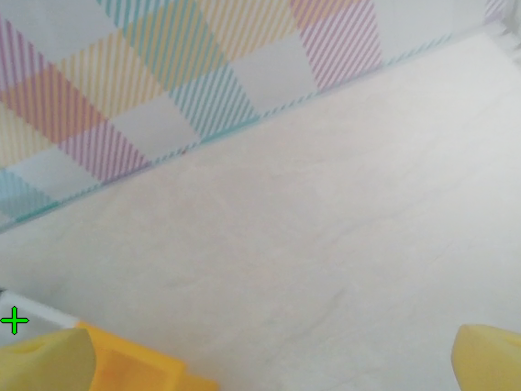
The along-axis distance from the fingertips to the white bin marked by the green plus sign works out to 21.7cm.
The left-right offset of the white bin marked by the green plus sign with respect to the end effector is 26.9cm left.
